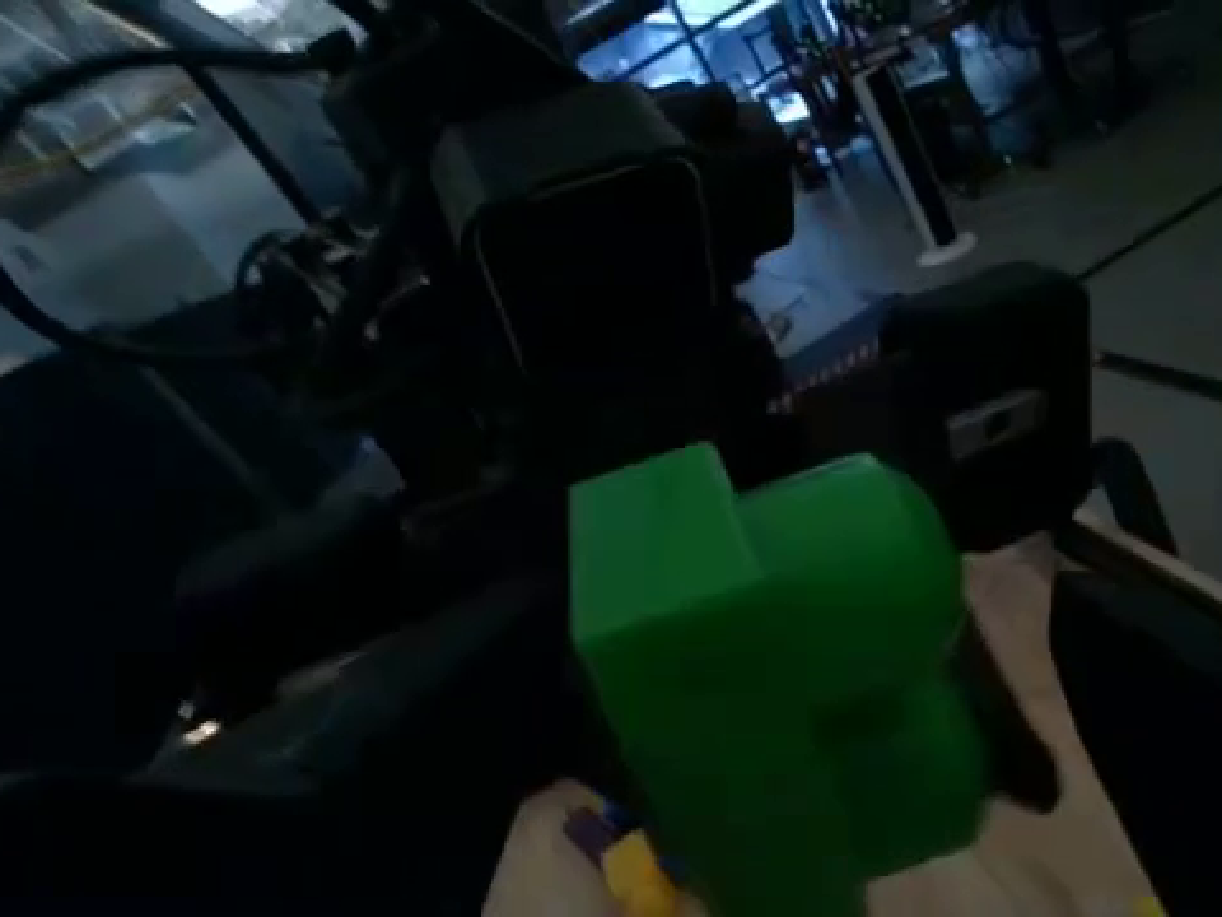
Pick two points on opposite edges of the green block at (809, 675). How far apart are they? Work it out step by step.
Physical span: about 3.7 cm
Opposite edges: (602, 701), (945, 659)
Span in pixels = sqrt((945 - 602)^2 + (701 - 659)^2) = 346 px
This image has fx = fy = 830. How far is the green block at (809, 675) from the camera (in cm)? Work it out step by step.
Depth = focal length * physical span / span in pixels = 830 * 3.7 / 346 = 8.9 cm
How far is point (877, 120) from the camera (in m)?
3.91
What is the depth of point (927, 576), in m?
0.09
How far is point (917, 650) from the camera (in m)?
0.09
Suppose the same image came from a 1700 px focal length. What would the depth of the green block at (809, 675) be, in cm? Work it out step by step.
Depth = focal length * physical span / span in pixels = 1700 * 3.7 / 346 = 18.2 cm
